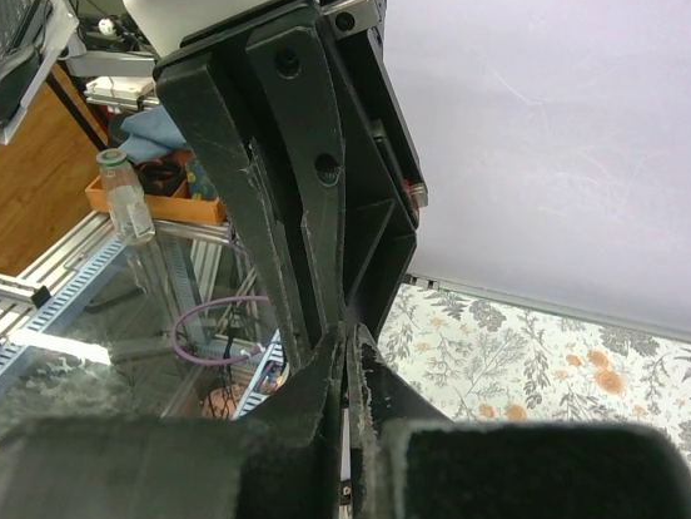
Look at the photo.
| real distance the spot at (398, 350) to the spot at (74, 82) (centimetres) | 131.7 |
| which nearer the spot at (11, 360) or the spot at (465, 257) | spot at (11, 360) |
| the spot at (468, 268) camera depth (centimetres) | 87.3 |
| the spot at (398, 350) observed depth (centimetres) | 72.9 |
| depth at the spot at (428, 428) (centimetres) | 3.4 |
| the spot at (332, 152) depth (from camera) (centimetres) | 15.0 |
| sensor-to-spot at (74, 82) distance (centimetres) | 145.5 |
